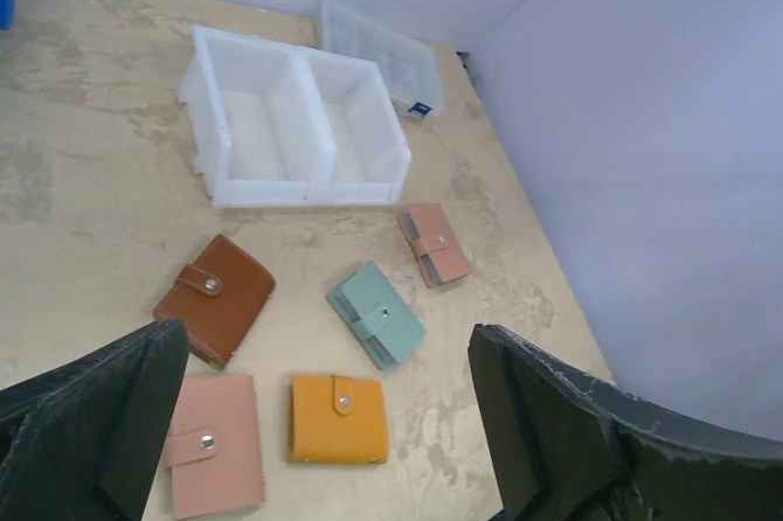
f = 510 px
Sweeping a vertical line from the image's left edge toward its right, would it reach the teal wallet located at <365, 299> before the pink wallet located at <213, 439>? no
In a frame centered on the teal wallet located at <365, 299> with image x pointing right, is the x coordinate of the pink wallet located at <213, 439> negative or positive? negative
